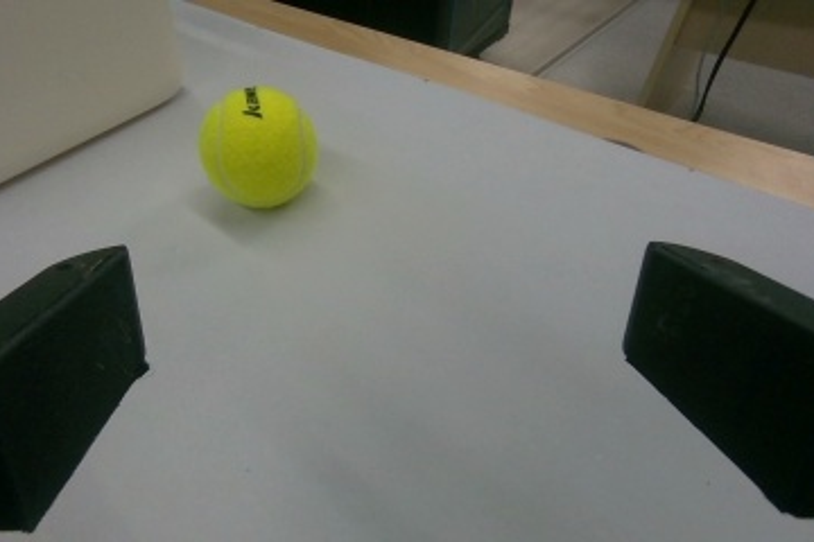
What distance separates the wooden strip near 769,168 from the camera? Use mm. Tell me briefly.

The estimated depth of the wooden strip near 769,168 from the camera is 343 mm.

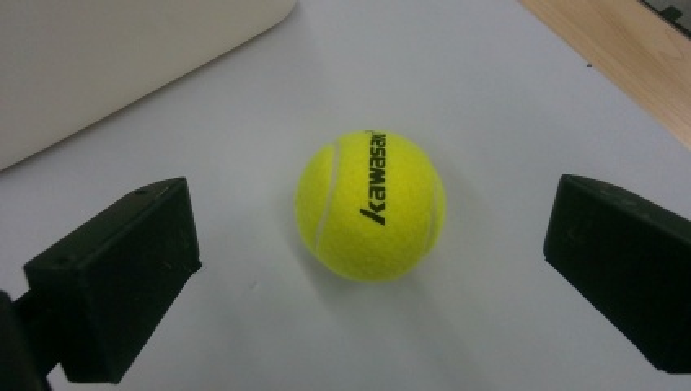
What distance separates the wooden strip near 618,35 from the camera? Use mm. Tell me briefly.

The estimated depth of the wooden strip near 618,35 from the camera is 267 mm.

